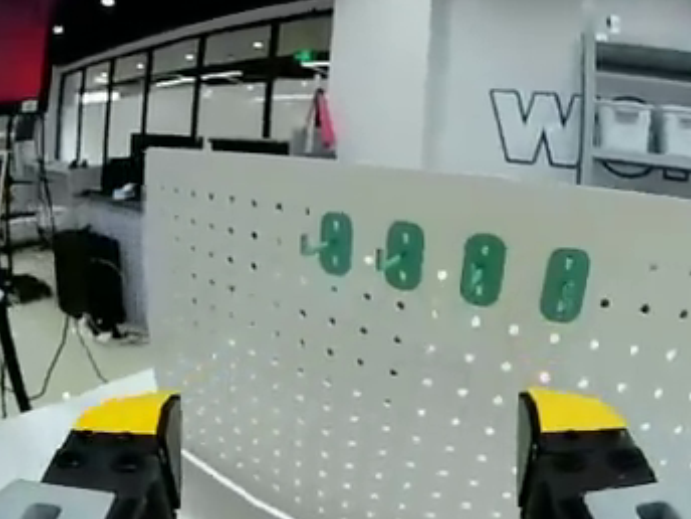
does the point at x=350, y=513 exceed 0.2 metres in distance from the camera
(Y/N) Y.
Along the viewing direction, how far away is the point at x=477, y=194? 0.24 metres.
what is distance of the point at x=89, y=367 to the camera 1.90 metres.
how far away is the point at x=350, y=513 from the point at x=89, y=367 2.08 metres.
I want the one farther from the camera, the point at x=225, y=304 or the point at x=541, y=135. The point at x=541, y=135.
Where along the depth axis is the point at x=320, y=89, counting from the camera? 2.56 metres.
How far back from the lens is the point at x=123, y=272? 2.33 metres.
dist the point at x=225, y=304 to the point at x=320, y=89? 2.47 metres.
